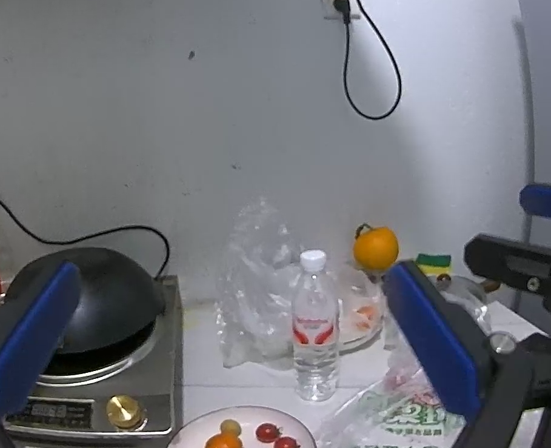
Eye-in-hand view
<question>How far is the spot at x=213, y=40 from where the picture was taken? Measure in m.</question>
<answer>About 0.675 m from the camera.</answer>
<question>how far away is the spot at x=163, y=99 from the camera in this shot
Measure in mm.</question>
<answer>The camera is 690 mm from the spot at x=163, y=99.</answer>
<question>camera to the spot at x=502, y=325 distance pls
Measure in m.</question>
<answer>It's about 0.582 m away.</answer>
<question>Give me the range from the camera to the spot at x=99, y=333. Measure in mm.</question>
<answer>I'd say 495 mm.</answer>
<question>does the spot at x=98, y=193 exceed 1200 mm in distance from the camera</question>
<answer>Nope</answer>
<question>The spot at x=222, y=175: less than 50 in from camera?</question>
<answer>Yep</answer>
